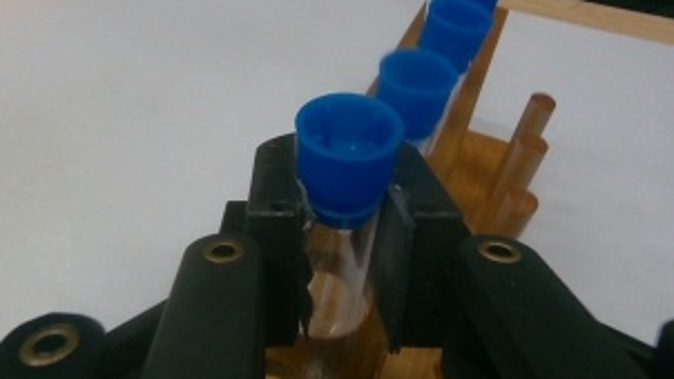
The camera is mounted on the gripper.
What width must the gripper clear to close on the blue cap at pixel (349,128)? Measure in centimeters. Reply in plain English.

From the image, the width of the blue cap at pixel (349,128) is estimated at 1.6 centimeters.

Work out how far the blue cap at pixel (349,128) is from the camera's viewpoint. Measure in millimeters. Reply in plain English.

The blue cap at pixel (349,128) is at a depth of 84 millimeters.

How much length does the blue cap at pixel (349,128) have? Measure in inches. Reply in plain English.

Physically, the blue cap at pixel (349,128) is about 0.9 inches in length.

